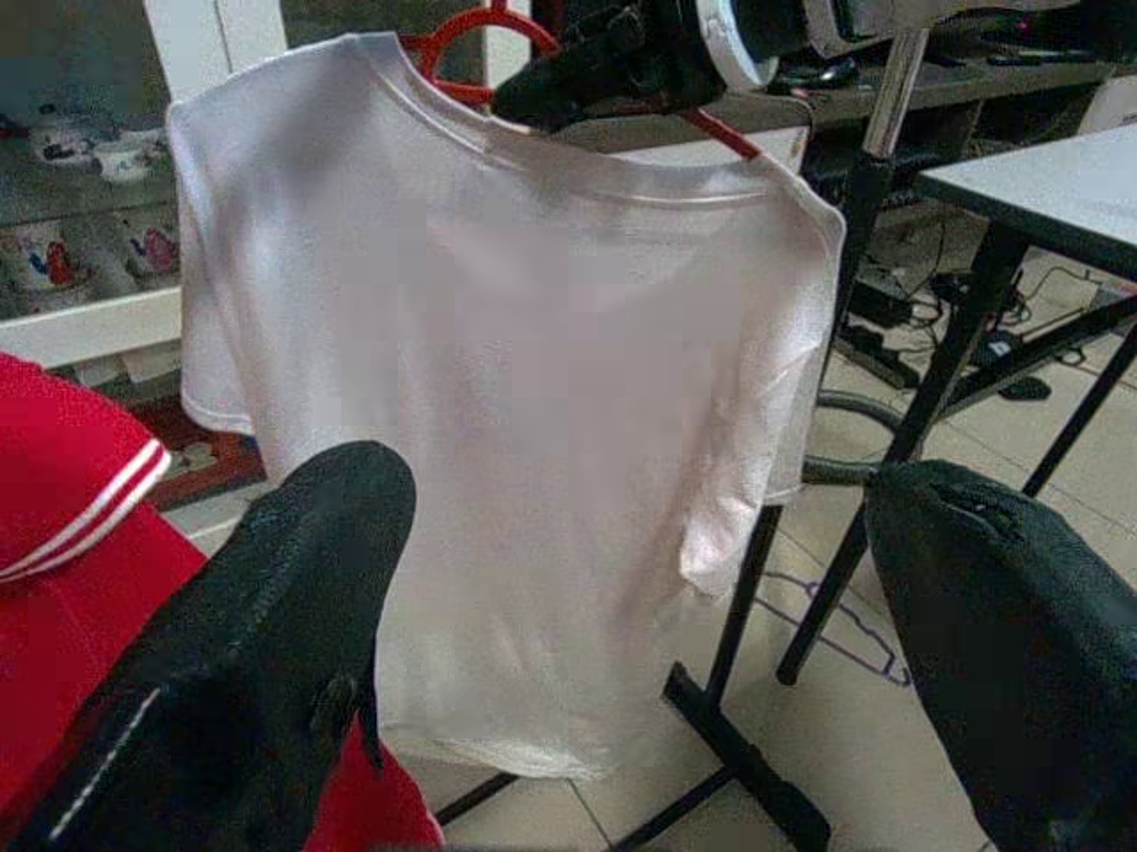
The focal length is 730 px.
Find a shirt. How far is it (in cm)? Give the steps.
Pixel: (516, 355)
Edge pixels: (184, 321), (759, 510)
Apparent span = sqrt((759 - 184)^2 + (510 - 321)^2) = 605 px
Physical span ≈ 36.2 cm
Distance from the camera = focal length * physical span / apparent span = 730 * 36.2 / 605 = 43.7 cm
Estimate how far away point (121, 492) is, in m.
0.20
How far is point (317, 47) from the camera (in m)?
0.34
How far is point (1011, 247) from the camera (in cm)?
63.0
